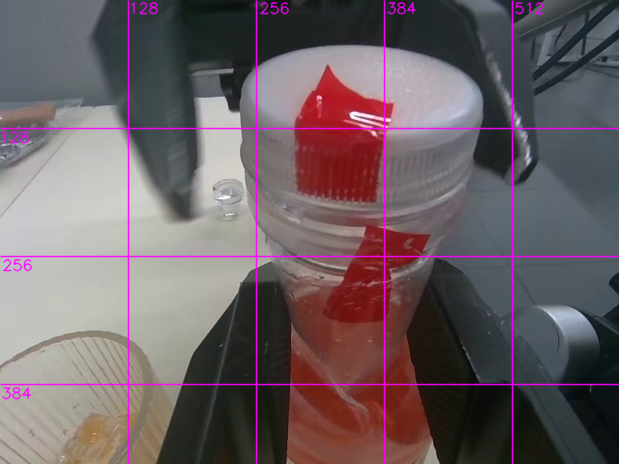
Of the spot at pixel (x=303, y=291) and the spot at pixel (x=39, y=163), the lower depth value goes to the spot at pixel (x=303, y=291).
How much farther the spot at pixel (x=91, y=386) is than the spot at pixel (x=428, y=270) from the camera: 98 millimeters.
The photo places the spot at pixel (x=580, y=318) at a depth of 373 millimeters.
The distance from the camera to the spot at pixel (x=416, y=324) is 73 millimeters.
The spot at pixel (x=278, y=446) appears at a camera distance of 63 millimeters.
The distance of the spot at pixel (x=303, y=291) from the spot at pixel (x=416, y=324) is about 24 millimeters.
